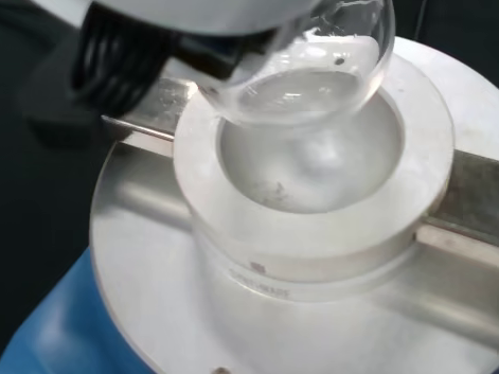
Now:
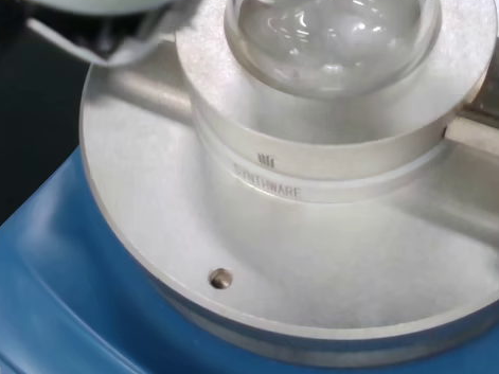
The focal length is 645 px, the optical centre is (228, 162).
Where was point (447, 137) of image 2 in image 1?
[418, 240]
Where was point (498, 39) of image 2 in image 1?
[456, 152]
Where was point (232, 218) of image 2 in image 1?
[231, 319]
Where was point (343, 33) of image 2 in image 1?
[320, 153]
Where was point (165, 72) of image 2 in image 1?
[166, 183]
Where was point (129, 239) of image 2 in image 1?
[138, 343]
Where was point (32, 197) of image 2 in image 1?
[46, 298]
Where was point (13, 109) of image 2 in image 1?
[23, 205]
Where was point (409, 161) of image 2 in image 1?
[386, 262]
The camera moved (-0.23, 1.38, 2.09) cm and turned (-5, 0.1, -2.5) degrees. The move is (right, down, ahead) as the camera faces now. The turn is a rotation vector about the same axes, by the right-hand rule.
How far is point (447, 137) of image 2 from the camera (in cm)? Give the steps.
Same point in image 1: (418, 240)
Lens distortion: small
With the camera's turn undone = (418, 240) rotated by (5, -0.1, 2.5) degrees = (413, 191)
Parallax in y = 191 - 137 = 54 px
Pixels from centre = 191 - 162 = 29 px
Depth = (focal length · move down - pixels from centre · move ahead) / parallax = (645 · 1.38 - 29 · 2.09) / 54 = (890.1 - 60.61) / 54 = 829.49 / 54 = 15.4 cm
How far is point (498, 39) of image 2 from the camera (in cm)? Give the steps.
Same point in image 1: (456, 152)
Lens distortion: small
With the camera's turn undone = (456, 152) rotated by (5, -0.1, 2.5) degrees = (457, 106)
Parallax in y = 106 - 39 = 67 px
Pixels from centre = 106 - 162 = -56 px
Depth = (focal length · move down - pixels from centre · move ahead) / parallax = (645 · 1.38 - (-56) · 2.09) / 67 = (890.1 - (-117.04)) / 67 = 1007.14 / 67 = 15.0 cm
